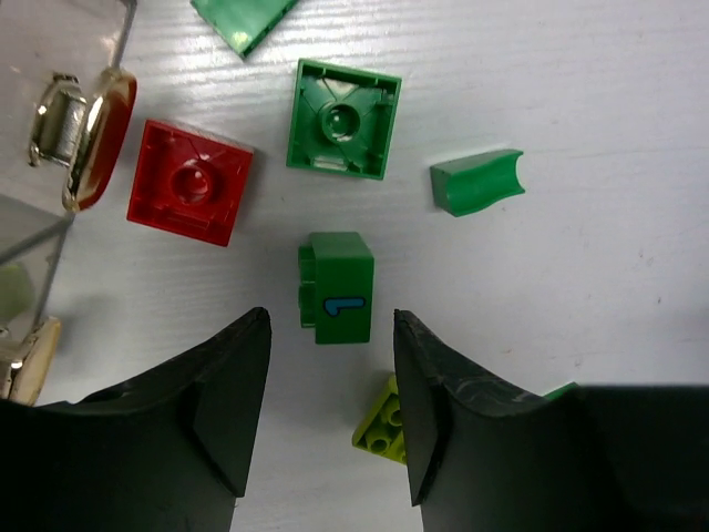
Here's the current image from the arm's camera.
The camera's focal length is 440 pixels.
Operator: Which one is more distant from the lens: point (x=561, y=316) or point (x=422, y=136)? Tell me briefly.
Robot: Probably point (x=561, y=316).
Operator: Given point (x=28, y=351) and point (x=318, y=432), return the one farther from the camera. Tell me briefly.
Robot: That would be point (x=318, y=432).
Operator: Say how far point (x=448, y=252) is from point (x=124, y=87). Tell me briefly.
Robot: Roughly 126 millimetres in a straight line.
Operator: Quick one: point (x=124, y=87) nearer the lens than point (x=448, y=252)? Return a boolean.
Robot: True
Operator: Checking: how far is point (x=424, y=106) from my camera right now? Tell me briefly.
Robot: Point (x=424, y=106) sits about 158 millimetres away.
